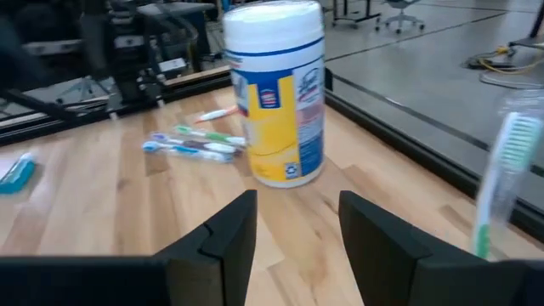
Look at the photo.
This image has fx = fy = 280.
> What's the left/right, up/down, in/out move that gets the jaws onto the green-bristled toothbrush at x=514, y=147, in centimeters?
12.0 right; 0.7 up; 4.4 forward
